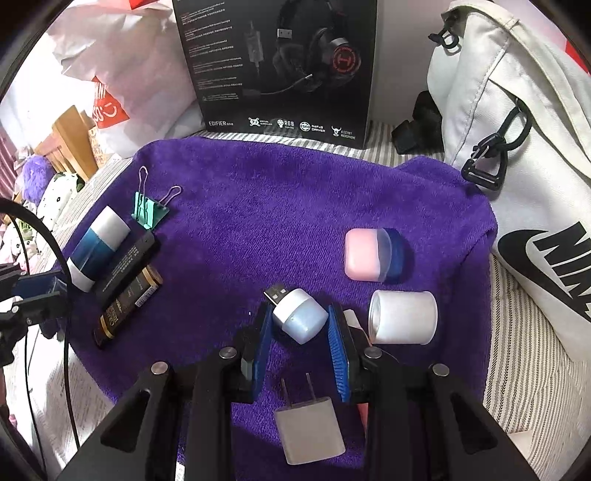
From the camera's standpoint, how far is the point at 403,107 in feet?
0.75

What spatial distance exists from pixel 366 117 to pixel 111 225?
9.97 inches

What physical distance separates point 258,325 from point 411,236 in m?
0.12

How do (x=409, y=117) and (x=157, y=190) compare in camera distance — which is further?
(x=409, y=117)

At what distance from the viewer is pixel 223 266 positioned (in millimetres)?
148

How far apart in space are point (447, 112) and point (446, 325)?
0.516 feet

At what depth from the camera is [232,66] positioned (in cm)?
17.1

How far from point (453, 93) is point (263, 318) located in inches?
7.73

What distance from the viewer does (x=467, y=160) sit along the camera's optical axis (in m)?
0.10

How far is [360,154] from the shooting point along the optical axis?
0.705ft

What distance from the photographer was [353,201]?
0.16 metres

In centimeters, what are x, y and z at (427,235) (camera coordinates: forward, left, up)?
(14.1, -8.8, 1.2)

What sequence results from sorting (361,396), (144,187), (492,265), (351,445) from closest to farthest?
(361,396)
(351,445)
(492,265)
(144,187)

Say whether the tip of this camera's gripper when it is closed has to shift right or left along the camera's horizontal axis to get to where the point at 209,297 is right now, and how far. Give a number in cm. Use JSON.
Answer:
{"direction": "left", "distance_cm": 6.0}

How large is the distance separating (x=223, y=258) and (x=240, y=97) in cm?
18.6

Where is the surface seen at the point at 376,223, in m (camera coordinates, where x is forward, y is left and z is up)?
(0.155, -0.054, 0.021)

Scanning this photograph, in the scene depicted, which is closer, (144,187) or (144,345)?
(144,345)

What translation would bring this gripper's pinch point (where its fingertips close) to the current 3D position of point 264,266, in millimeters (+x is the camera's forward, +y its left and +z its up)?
(16, 24, 27)

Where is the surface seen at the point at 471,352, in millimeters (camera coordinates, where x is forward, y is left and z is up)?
(85, -89, -52)

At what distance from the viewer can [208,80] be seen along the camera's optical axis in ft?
0.63

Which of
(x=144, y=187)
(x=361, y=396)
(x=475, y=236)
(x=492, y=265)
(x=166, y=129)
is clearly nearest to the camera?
(x=361, y=396)

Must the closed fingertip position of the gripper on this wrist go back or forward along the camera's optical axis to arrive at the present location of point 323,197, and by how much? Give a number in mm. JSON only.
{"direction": "forward", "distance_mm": 36}

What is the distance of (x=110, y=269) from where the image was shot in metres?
0.15

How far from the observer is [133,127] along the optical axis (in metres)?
0.20

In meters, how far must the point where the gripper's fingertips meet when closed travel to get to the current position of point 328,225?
0.07

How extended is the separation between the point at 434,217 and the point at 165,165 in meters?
0.25

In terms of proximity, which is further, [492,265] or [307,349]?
[492,265]
